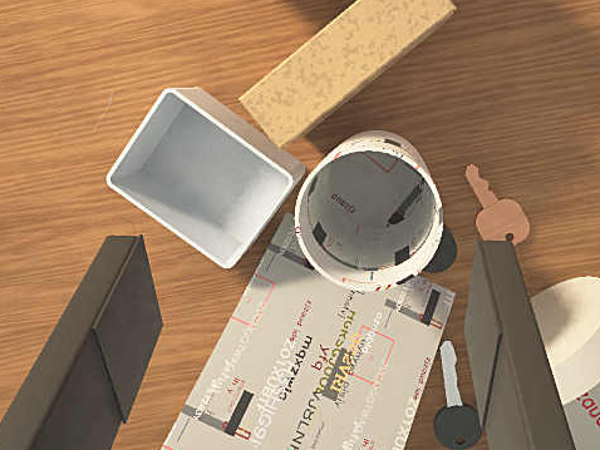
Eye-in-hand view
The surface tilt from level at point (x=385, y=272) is 90 deg.
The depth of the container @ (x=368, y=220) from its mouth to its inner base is 0.081 metres.
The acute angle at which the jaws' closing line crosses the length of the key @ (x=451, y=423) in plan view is 90 deg.
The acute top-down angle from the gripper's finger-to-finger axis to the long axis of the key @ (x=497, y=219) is 59 deg.
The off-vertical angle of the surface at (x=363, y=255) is 1 deg.
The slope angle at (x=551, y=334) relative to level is 90 deg.
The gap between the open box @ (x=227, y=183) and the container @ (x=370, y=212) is 0.009 metres.
